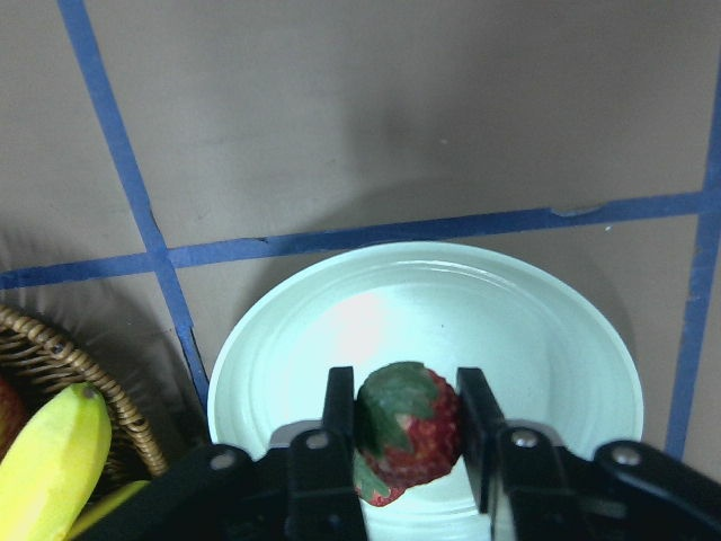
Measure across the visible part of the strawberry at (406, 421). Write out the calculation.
Physical size ≈ 3.1 cm
Edges: (404, 363), (409, 486)
Apparent size = √((409 - 404)² + (486 - 363)²) = 123 px
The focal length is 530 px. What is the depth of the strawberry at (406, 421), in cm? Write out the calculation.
Distance from the camera = focal length · physical size / apparent size = 530 · 3.1 / 123 = 13.4 cm
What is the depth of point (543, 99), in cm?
19.9
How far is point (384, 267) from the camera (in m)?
0.214
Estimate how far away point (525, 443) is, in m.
0.109
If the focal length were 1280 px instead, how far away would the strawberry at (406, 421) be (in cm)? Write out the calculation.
Distance from the camera = focal length · physical size / apparent size = 1280 · 3.1 / 123 = 32.3 cm
